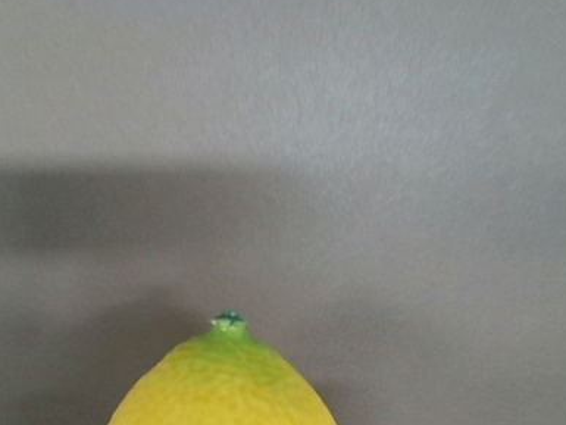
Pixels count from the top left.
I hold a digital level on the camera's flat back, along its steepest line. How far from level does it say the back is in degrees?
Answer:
6°
